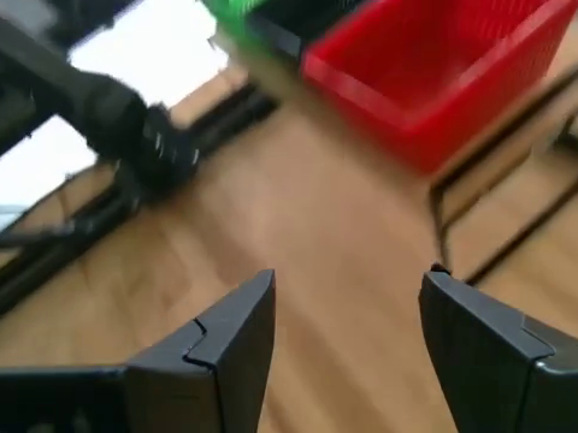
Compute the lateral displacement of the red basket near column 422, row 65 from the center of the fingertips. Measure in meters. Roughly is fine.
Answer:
0.08 meters to the right.
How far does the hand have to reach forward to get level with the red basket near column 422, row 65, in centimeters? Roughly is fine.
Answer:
26 centimeters.
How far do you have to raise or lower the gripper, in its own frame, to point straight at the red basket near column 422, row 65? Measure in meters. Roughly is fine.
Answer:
0.06 meters up.
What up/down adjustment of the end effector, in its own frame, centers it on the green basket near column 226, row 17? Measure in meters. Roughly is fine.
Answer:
0.11 meters up.
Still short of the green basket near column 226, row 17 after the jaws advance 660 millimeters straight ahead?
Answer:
No.
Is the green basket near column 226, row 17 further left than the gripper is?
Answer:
Yes.
